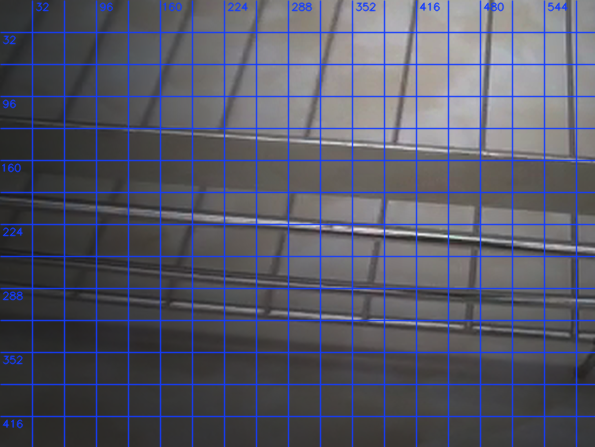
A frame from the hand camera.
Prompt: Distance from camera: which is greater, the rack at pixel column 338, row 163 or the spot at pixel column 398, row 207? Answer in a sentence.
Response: The more distant is the spot at pixel column 398, row 207.

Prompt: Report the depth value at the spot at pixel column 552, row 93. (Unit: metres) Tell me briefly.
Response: Depth: 0.288m.

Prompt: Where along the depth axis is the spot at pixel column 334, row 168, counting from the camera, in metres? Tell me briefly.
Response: About 0.140m.

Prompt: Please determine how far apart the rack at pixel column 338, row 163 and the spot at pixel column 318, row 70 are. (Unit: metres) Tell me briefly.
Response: Roughly 0.182m.

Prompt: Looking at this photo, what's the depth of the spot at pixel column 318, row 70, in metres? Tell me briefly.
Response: Depth: 0.313m.

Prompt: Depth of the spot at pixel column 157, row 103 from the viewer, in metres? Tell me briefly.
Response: Approximately 0.312m.

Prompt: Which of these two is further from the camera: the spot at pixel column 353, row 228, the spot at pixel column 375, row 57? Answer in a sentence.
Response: The spot at pixel column 375, row 57 is more distant.

